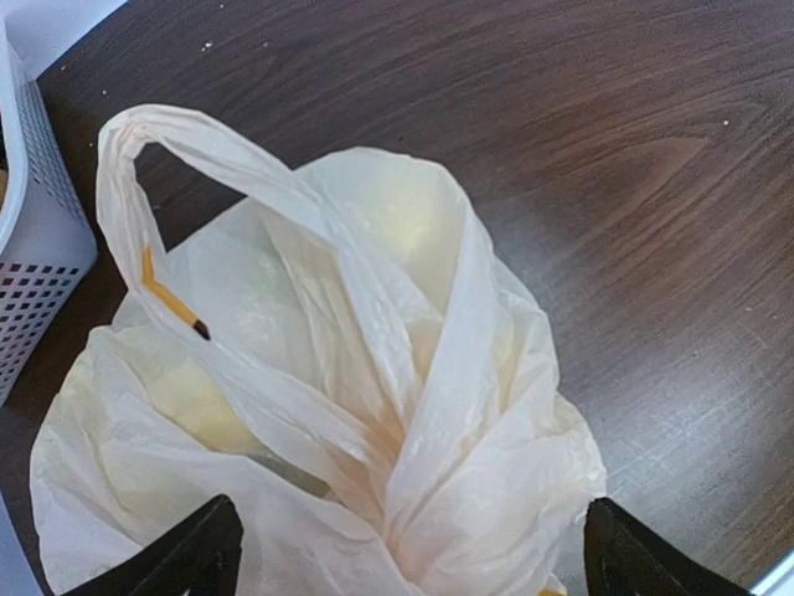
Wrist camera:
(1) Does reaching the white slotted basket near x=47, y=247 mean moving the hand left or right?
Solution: Looks like left.
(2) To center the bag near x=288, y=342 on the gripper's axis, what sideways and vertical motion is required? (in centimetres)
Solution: You'd move 3.9 cm left and 2.6 cm up.
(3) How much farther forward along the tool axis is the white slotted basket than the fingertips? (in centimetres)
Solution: It's 11.4 cm.
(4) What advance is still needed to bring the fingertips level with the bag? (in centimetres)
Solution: 4.8 cm more.
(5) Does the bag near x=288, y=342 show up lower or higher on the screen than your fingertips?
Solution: The bag near x=288, y=342 is higher in the photo.
